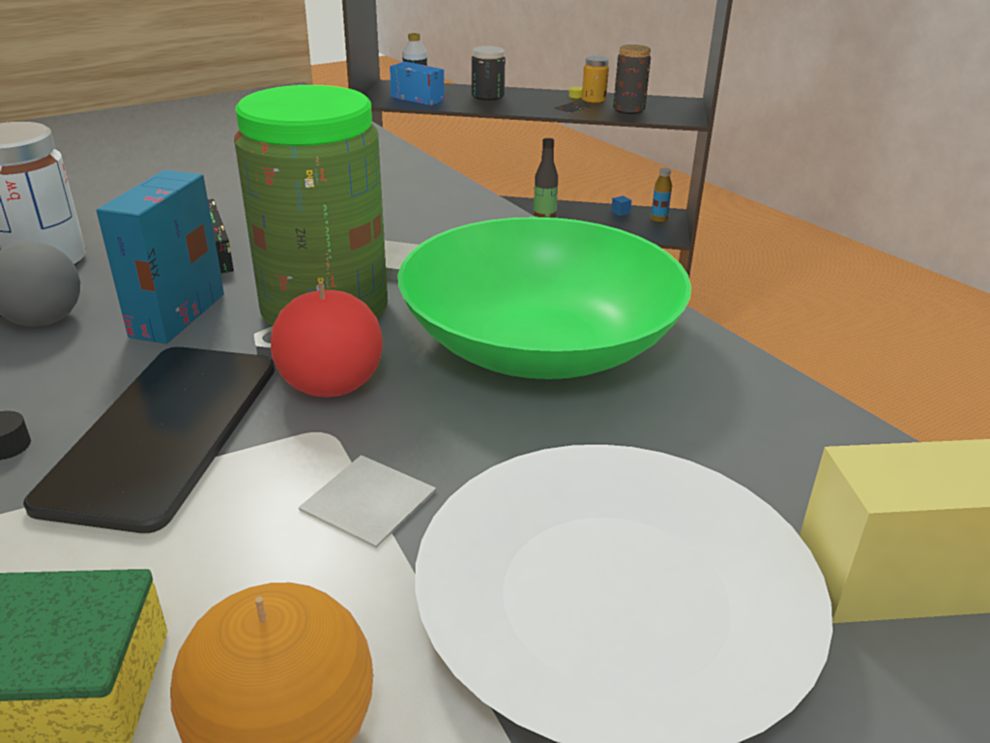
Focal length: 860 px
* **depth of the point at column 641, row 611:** 0.378 m.
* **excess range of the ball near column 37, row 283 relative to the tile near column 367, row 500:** 0.112 m.
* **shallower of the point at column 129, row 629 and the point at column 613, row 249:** The point at column 129, row 629.
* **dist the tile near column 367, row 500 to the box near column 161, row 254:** 0.229 m.
